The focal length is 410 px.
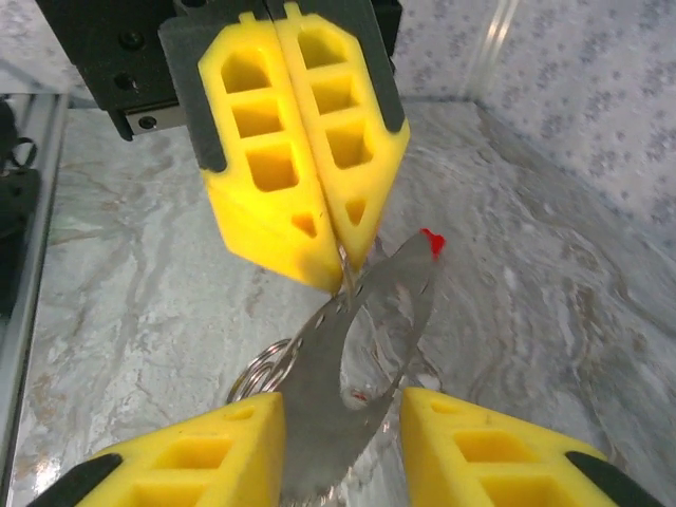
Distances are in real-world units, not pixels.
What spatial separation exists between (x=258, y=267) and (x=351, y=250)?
1.064 ft

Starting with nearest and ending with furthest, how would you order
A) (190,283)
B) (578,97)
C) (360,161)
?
1. (360,161)
2. (190,283)
3. (578,97)

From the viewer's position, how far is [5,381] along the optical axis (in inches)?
11.48

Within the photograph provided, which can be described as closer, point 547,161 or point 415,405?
point 415,405

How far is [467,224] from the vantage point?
1.689 feet

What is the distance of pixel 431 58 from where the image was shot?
78.0 centimetres

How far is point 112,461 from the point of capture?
0.208ft

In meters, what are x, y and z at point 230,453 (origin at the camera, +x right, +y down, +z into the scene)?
(-0.017, 0.032, 0.066)

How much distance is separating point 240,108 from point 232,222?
0.084 ft

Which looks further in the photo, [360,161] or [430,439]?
[360,161]

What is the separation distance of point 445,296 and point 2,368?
0.375 meters

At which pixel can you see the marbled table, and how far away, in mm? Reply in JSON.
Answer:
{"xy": [127, 285], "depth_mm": 367}

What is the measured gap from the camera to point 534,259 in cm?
48.4

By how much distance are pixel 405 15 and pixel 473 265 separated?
1.613 ft

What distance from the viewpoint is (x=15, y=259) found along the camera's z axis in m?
0.364

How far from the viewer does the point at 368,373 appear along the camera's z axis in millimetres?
340

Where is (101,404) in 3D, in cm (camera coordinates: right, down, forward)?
(-16.8, 10.6, 28.9)

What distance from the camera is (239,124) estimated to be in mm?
95
